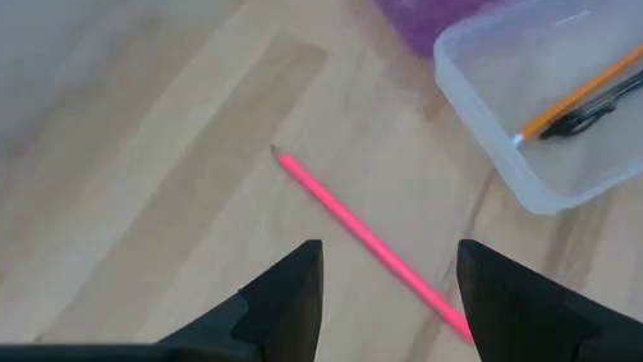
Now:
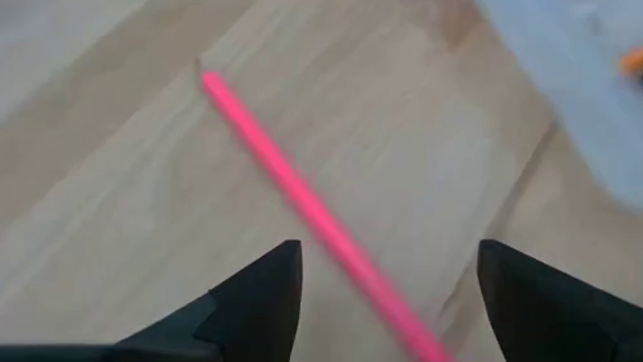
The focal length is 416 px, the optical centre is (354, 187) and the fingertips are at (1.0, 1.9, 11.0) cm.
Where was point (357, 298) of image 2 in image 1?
[394, 279]
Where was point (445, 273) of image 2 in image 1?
[441, 259]
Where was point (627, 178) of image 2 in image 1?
[531, 199]
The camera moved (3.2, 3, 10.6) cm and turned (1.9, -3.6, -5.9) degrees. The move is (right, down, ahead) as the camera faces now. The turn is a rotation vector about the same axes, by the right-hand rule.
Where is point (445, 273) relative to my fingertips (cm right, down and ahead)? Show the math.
Same point in image 1: (441, 259)
Lens distortion: small, but the point shifts too little to triangulate reliably
Estimated depth ≈ 12.8 cm
Right of the camera = (x - centre x) * depth / focal length = (445 - 354) * 12.8 / 416 = 2.8 cm
Down from the camera = (y - centre y) * depth / focal length = (273 - 187) * 12.8 / 416 = 2.6 cm
From the fingertips = (right, down, depth) - fingertips = (2.8, 2.6, 12.8) - (1.0, 1.9, 11.0) = (1.8, 0.7, 1.8) cm
If I closed now, would that point be between the fingertips? maybe
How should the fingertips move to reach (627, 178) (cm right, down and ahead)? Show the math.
Same point in image 1: (531, 199)
Lens distortion: small
Without the rotation = (531, 199) rotated by (-1.9, 3.6, 5.9) degrees = (560, 233)
Shift in x = 560 - 627 = -67 px
Pixels from centre = 560 - 354 = 206 px
Depth = (focal length * move right - pixels from centre * move ahead) / shift = (416 * 3.2 - 206 * 10.6) / (-67) = (1331.2 - 2183.6) / (-67) = -852.4 / (-67) = 12.7 cm
Right of the camera = (x - centre x) * depth / focal length = (627 - 354) * 12.7 / 416 = 8.3 cm
Down from the camera = (y - centre y) * depth / focal length = (178 - 187) * 12.7 / 416 = -0.3 cm
From the fingertips = (right, down, depth) - fingertips = (8.3, -0.3, 12.7) - (1.0, 1.9, 11.0) = (7.3, -2.2, 1.7) cm
If I closed now, would that point be between the fingertips? no
